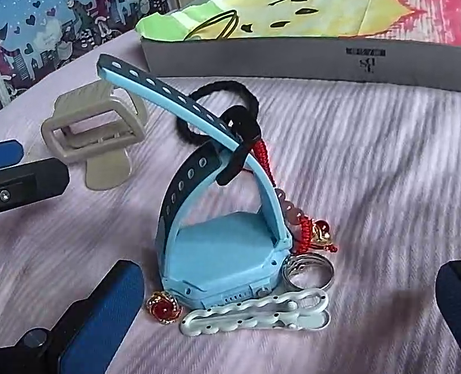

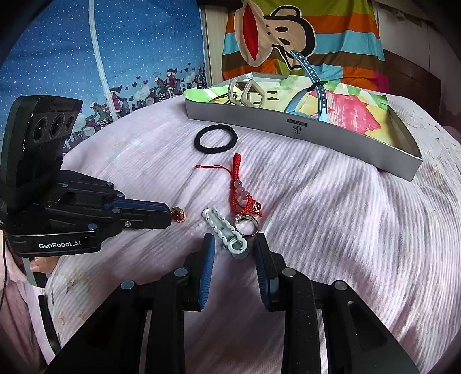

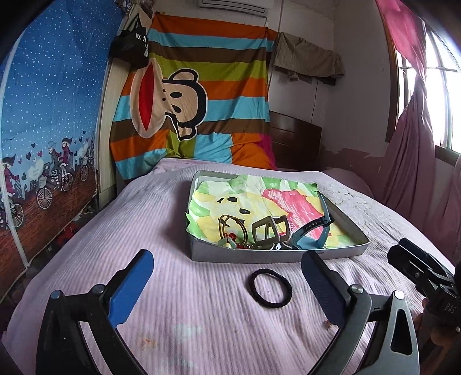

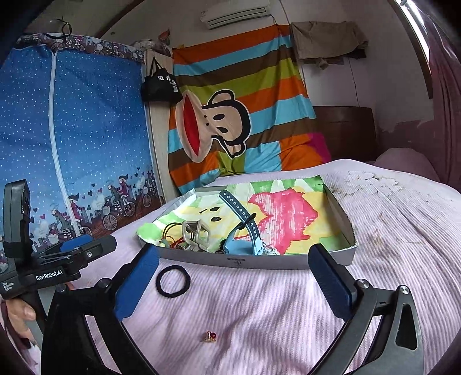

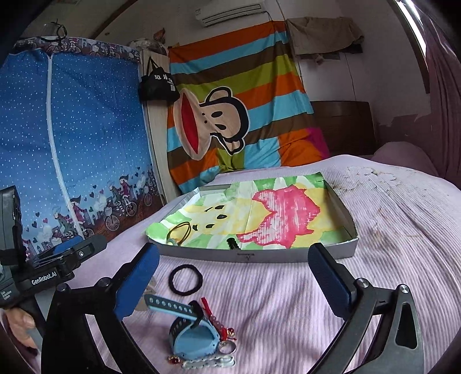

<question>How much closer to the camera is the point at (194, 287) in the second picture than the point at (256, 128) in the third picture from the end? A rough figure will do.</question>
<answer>135 centimetres</answer>
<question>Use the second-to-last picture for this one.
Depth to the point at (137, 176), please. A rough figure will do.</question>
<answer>106 centimetres</answer>
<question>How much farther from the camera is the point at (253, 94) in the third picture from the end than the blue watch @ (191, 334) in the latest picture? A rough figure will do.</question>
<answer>121 centimetres</answer>
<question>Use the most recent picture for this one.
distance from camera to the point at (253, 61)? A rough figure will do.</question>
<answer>134 centimetres</answer>
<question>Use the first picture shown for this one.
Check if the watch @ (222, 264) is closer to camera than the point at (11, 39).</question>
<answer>yes</answer>
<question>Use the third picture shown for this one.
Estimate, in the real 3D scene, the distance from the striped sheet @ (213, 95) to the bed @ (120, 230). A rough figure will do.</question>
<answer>148 centimetres</answer>
